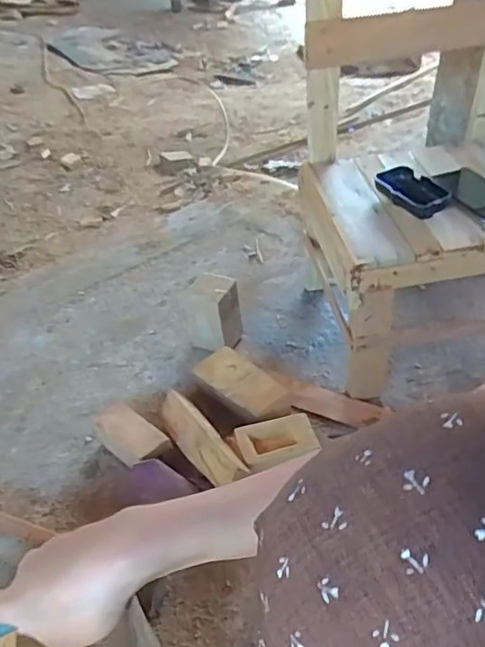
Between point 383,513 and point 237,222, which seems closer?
point 383,513

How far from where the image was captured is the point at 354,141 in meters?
1.64

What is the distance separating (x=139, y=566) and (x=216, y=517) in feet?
0.16

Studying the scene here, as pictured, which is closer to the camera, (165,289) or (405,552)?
(405,552)

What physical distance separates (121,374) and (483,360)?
57.0 centimetres

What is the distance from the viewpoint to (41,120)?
1.97 meters

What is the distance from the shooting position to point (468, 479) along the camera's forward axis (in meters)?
0.13

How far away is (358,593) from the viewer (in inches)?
5.07

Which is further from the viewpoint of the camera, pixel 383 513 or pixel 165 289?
pixel 165 289

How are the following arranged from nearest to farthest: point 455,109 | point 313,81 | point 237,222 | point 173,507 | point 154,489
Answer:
point 173,507 < point 154,489 < point 313,81 < point 455,109 < point 237,222

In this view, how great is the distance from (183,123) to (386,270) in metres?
1.31

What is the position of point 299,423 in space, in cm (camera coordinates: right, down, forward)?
(7.6, 13.6, 75.5)

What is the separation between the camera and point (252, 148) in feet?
5.49

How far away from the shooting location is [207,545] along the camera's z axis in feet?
0.98

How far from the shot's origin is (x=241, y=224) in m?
1.32

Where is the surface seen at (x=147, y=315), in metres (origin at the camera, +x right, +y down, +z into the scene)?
(-0.168, -0.005, 1.072)

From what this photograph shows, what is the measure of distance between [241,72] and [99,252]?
1396 mm

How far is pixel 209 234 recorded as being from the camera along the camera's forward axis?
1294mm

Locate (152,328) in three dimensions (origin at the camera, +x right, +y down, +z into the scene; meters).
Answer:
(-0.154, 0.018, 1.036)

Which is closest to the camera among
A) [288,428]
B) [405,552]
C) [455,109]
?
[405,552]

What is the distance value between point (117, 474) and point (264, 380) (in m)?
0.24

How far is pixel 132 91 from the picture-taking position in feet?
7.34

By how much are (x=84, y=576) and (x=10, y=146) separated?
1711 millimetres
